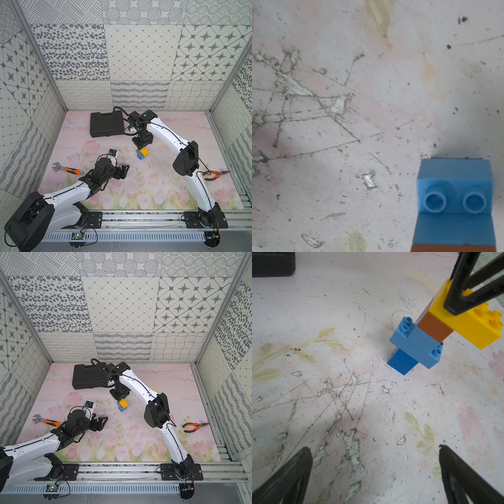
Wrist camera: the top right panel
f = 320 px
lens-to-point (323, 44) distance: 18.2 centimetres.
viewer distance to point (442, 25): 16.3 centimetres.
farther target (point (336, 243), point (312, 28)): Point (336, 243).
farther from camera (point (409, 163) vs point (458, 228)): Point (409, 163).
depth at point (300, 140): 20.1 centimetres.
